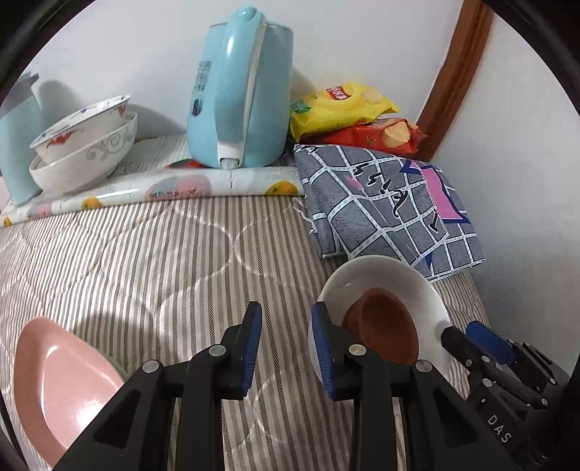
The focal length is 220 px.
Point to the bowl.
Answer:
(384, 275)

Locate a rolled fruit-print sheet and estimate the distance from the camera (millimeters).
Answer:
(156, 190), 217 millimeters

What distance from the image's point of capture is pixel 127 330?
0.487 ft

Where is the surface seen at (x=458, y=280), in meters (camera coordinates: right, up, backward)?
(0.256, -0.043, -0.258)

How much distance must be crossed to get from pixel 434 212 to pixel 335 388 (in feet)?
0.935

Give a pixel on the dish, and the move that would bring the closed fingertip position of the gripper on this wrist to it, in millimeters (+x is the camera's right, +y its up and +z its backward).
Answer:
[390,330], offset (81, -26, -22)

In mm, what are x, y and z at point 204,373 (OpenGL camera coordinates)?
(-27, -41, -63)

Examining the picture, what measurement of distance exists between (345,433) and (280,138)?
339 millimetres

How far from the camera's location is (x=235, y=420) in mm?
130

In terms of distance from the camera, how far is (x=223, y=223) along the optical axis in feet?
0.769

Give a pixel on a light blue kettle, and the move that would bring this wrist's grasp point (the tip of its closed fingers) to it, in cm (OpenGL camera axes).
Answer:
(241, 91), offset (-3.8, 17.2, -2.1)

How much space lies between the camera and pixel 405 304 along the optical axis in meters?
0.171

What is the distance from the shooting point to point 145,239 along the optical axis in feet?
0.666

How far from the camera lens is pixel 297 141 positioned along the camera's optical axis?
310mm

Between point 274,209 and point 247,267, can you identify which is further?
point 274,209

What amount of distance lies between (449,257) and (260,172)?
0.906 feet

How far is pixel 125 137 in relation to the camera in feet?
0.693

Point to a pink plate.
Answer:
(62, 380)

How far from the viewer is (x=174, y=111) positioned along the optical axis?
306 mm

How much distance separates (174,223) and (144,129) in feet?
0.870

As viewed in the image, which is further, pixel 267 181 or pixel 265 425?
pixel 267 181
